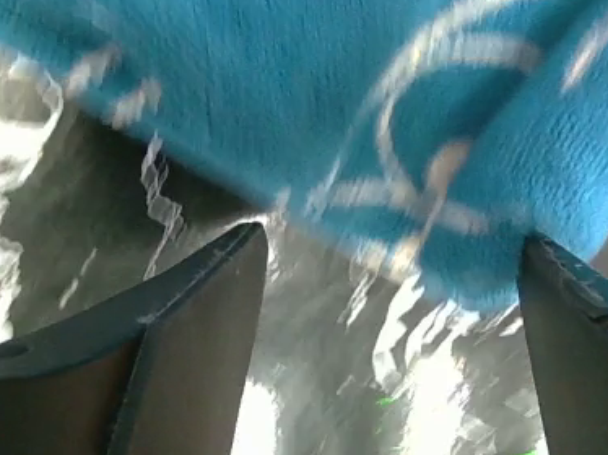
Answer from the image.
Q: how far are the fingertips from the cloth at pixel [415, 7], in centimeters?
5.5 cm.

